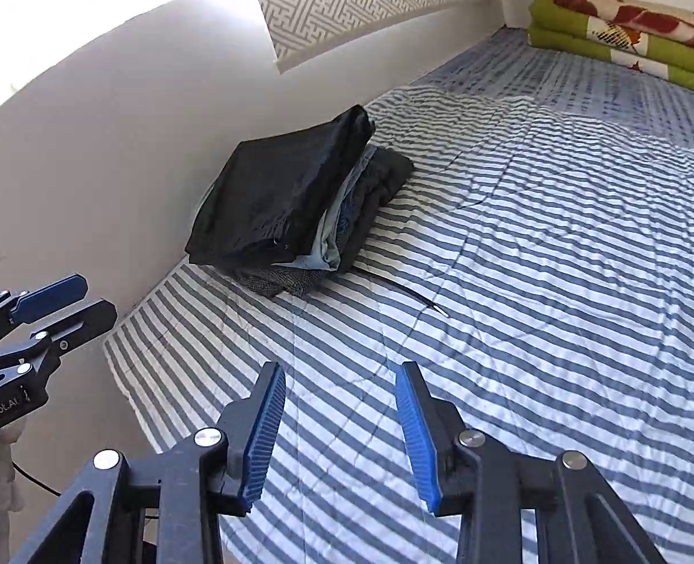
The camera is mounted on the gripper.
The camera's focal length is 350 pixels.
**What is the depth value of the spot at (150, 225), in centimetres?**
49.6 cm

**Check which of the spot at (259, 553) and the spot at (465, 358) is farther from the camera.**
the spot at (465, 358)

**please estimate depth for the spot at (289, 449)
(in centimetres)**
29.0 cm

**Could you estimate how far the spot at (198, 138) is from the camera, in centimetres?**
50.4 cm

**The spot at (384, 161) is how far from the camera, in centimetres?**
51.1 cm

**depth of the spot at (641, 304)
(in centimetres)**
27.4 cm

